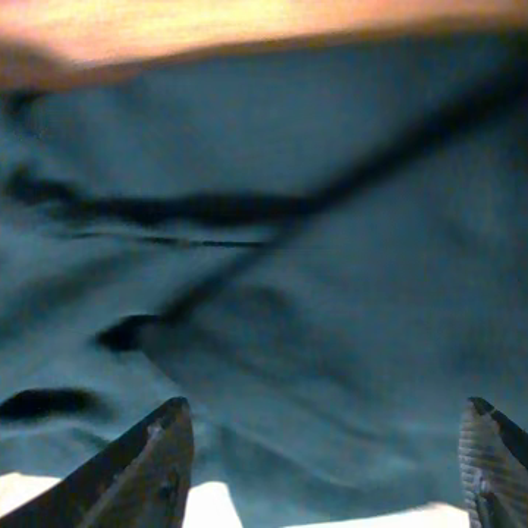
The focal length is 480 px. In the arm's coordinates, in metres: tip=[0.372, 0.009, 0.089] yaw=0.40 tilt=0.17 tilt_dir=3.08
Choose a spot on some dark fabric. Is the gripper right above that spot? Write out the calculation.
Dark fabric: pixel (295, 263)
Where the gripper would land: (365, 269)
Gap right in the image ≈ -0.026 m
Gap up in the image ≈ 0.002 m
Image right, in the arm's axes = (cos(yaw), sin(yaw)) = (cos(0.40), sin(0.40)) = (0.921, 0.389)
Image up, in the arm's axes = (-sin(yaw), cos(yaw)) = (-0.389, 0.921)
Move = gap right * image right + gap up * image up = -0.026 * (0.921, 0.389) + 0.002 * (-0.389, 0.921) = (-0.025, -0.008) m
Target = tip + move = (0.372, 0.009) + (-0.025, -0.008) = (0.347, 0.001) m
Length of the move = sqrt((-0.025)^2 + (-0.008)^2) = 0.026 m
Lined up (within 0.02 m)? 0.026 >= 0.02, so no
